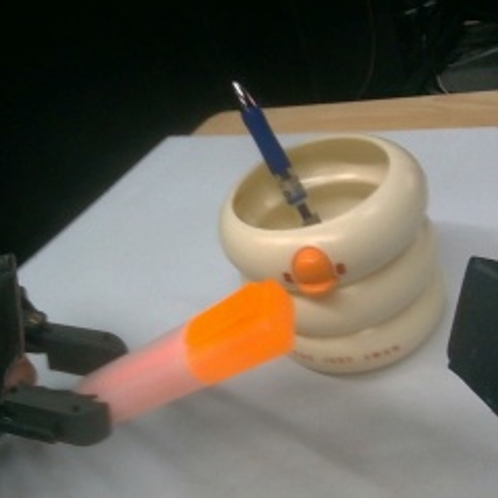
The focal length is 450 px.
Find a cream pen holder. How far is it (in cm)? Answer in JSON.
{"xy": [351, 264], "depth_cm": 19.0}
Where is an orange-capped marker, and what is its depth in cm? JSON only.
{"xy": [239, 335], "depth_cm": 14.1}
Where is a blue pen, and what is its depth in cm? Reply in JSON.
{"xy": [274, 158], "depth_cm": 24.6}
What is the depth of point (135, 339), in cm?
34.2
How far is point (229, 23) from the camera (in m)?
1.453
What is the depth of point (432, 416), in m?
0.211
